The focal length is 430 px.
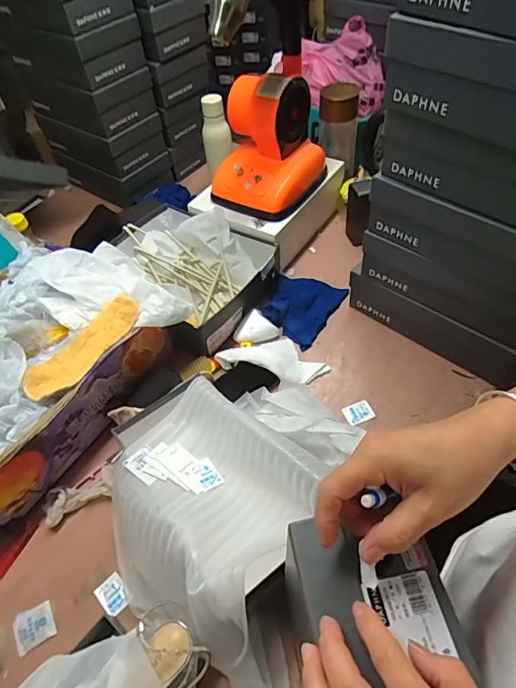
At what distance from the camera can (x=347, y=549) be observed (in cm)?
31.3

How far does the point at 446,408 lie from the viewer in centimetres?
70.3

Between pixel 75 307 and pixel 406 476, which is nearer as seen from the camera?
pixel 406 476

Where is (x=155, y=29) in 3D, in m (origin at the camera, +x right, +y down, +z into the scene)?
(-0.214, -0.658, 0.903)

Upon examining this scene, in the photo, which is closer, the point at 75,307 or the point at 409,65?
the point at 409,65

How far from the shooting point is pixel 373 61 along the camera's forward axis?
1005mm

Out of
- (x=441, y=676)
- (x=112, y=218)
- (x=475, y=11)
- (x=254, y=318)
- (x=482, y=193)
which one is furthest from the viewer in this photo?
(x=112, y=218)

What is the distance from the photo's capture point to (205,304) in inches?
34.11

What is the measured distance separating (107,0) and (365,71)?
1.873ft

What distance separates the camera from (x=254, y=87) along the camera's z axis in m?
0.80

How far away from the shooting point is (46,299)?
69.9 cm

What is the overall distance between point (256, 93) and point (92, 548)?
0.80 metres

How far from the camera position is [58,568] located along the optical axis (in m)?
0.61

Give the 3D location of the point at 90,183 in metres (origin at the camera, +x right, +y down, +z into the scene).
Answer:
(-0.441, -0.423, 1.136)

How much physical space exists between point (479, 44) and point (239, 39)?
243.3 centimetres

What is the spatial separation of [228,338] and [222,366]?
0.207 ft

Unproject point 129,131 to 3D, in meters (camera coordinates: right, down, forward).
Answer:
(-0.291, -0.483, 0.982)

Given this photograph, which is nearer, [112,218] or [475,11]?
[475,11]

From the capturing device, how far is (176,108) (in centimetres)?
103.7

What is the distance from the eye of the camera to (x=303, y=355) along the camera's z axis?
2.586 ft

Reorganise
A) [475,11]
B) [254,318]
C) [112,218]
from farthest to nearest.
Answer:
[112,218], [254,318], [475,11]

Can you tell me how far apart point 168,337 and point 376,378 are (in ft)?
1.21

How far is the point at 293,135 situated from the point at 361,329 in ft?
1.36
